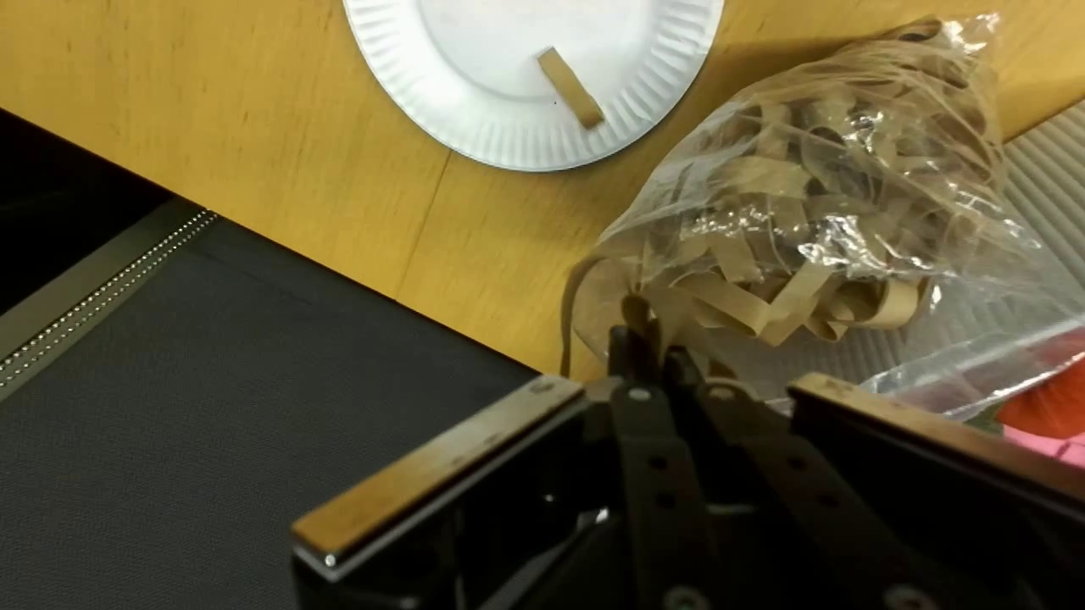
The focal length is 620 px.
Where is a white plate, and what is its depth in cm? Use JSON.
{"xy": [450, 49], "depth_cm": 40.1}
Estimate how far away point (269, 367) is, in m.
0.517
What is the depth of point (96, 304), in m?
0.489
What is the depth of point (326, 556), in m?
0.078
